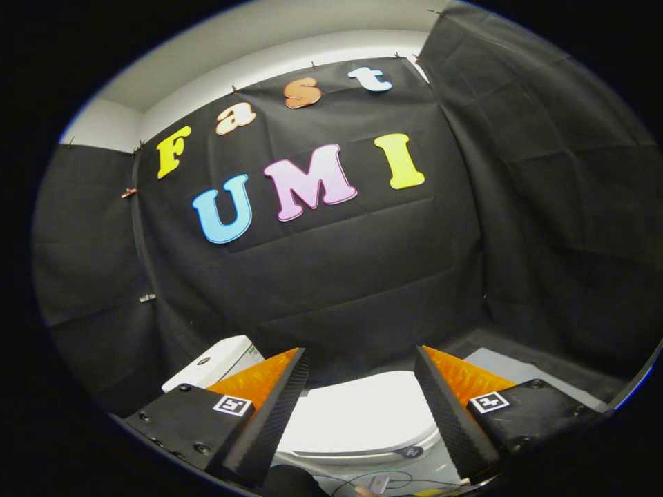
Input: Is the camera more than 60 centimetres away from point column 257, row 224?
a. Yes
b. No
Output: a
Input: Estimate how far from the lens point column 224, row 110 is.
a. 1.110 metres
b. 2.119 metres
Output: a
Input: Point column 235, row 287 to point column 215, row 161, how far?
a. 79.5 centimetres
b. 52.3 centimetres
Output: a
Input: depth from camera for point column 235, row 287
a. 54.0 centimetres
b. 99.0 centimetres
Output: b
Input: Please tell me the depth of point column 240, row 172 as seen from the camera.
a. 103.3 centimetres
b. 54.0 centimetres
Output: a
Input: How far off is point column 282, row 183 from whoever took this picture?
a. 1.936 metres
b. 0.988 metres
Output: b
